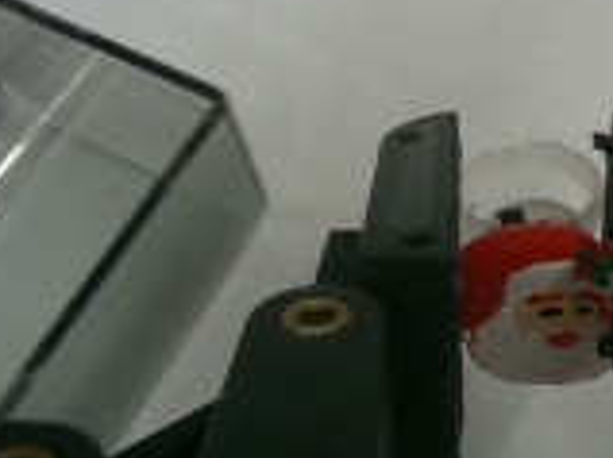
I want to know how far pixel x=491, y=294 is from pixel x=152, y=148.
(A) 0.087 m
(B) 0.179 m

A

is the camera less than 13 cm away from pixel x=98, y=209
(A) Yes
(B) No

B

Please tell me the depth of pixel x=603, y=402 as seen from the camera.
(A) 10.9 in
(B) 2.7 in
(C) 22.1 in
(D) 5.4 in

D

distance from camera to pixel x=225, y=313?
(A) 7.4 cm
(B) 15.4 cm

B

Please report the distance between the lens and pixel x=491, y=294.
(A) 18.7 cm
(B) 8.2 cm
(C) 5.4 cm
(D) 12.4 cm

B

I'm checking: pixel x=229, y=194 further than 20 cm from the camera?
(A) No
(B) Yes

A

